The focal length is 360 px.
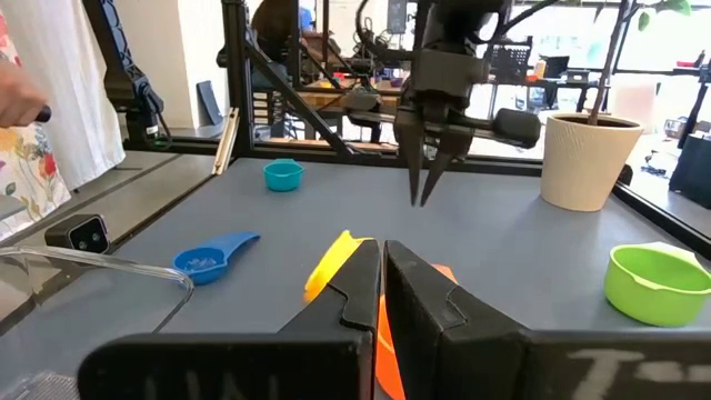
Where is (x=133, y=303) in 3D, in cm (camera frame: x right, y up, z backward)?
(-20.9, -9.3, -34.3)

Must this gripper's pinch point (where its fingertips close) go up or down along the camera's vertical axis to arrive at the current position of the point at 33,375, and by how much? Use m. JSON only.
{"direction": "down", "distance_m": 0.106}

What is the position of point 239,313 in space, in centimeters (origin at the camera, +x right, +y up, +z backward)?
(-10.6, -9.9, -33.6)

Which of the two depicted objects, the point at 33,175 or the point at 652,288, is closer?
the point at 652,288

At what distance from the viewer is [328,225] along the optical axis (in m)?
0.518

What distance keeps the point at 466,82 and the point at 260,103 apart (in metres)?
0.624

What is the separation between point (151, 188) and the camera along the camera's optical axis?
24.99 inches

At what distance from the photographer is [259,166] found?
0.763m

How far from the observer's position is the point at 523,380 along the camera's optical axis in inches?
1.55

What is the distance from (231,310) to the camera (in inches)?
13.41

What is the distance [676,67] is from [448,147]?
14.587 ft

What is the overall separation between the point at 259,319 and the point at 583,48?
417.0 cm

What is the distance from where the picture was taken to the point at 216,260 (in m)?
0.395

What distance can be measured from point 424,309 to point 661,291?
1.200ft

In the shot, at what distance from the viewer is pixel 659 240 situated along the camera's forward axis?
51.7 centimetres

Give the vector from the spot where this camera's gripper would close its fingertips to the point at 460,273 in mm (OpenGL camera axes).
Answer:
(108, -59, -305)

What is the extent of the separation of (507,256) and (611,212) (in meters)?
0.283

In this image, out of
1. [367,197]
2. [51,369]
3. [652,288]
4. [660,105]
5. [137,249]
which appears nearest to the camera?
[51,369]

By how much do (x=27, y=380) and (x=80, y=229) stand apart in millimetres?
165

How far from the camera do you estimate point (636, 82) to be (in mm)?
3466

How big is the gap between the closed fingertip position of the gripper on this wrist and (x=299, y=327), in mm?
52

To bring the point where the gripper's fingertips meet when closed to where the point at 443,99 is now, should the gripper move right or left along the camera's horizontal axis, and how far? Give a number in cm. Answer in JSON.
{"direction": "right", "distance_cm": 6.8}

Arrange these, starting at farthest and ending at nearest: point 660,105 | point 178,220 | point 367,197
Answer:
point 660,105, point 367,197, point 178,220

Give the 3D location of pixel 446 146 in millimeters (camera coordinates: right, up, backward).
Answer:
(84, 55, -342)

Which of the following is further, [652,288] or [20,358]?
[652,288]

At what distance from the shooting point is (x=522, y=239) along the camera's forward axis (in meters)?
0.499

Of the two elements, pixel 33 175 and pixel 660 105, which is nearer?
pixel 33 175
